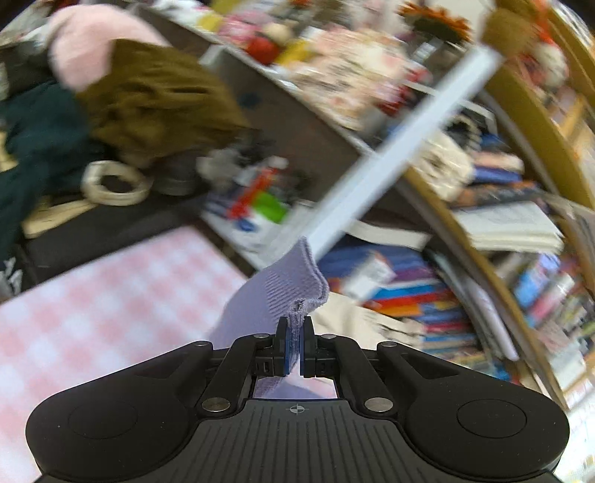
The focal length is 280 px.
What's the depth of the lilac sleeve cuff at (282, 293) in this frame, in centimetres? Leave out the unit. 16.6
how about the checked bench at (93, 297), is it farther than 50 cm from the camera no
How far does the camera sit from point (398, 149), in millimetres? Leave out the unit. 371
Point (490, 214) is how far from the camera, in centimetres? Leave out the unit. 39.6
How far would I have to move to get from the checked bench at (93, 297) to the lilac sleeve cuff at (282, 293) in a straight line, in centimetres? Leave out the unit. 23.0
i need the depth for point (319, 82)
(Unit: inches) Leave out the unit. 14.1
